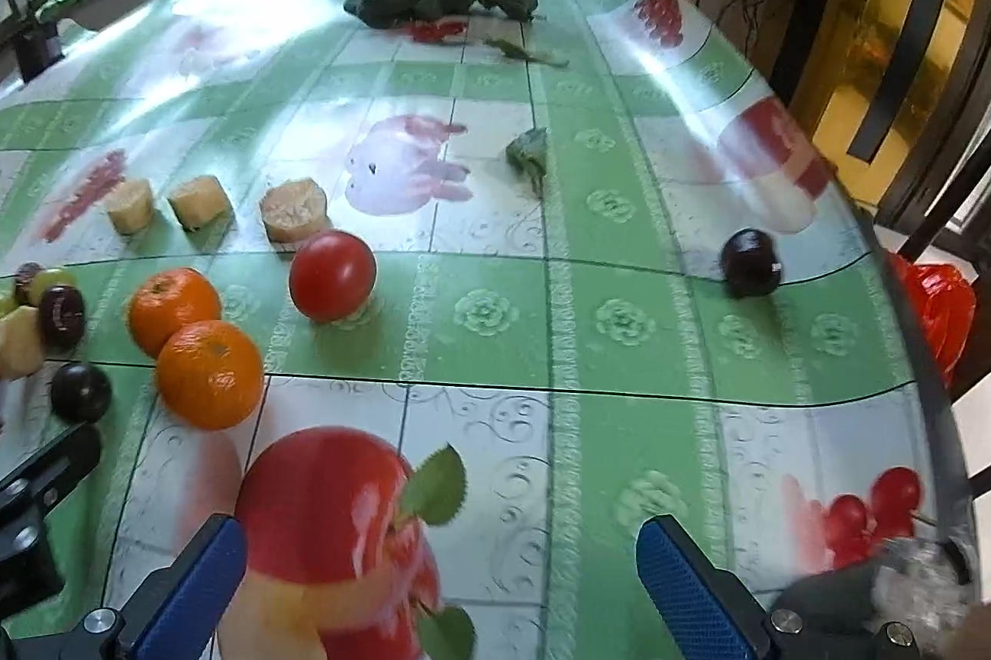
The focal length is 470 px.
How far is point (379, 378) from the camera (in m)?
0.157
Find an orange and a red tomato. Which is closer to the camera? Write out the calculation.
Orange: pixel (211, 370), depth ≈ 13.0 cm
Red tomato: pixel (334, 263), depth ≈ 15.1 cm
Comparison: 13.0 < 15.1
Closer to the camera: orange
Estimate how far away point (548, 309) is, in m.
0.168
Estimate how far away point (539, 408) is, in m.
0.149
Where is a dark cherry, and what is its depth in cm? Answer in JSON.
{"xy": [750, 263], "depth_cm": 15.5}
